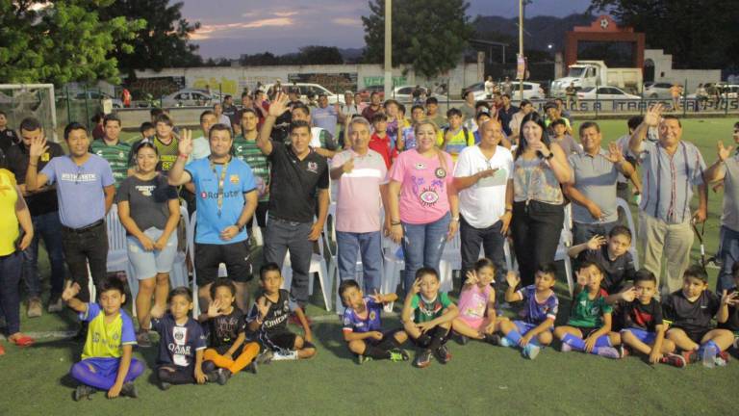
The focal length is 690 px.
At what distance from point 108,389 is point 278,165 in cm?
207

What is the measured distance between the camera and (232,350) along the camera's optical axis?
4801mm

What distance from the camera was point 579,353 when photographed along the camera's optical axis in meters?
5.07

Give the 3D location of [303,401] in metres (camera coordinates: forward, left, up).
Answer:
(4.37, 0.42, -1.22)

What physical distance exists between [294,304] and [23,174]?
3.00 metres

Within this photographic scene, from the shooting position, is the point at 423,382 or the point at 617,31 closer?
the point at 423,382

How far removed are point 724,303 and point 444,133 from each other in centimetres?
480

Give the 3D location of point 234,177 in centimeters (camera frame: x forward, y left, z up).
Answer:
(526, 103, 23)

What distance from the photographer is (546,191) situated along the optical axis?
568 cm

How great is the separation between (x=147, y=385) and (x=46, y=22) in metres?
19.0

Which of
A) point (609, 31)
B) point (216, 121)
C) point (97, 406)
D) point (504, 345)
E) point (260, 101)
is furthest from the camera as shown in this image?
point (609, 31)

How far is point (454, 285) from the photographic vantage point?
6801 millimetres

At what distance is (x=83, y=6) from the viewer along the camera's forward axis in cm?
2114

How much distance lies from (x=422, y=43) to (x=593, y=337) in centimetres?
4442

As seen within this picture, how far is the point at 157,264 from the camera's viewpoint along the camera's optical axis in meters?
5.41

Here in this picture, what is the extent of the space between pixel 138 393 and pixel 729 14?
56615 mm

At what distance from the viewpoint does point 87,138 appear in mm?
5477

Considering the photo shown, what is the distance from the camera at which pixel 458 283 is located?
22.5 ft

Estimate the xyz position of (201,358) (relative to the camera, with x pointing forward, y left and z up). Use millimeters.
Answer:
(4668, 1138, -1021)

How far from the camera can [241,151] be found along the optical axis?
7211 mm

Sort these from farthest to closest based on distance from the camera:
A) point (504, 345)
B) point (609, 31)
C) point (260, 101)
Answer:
point (609, 31), point (260, 101), point (504, 345)

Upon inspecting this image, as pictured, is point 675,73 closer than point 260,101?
No
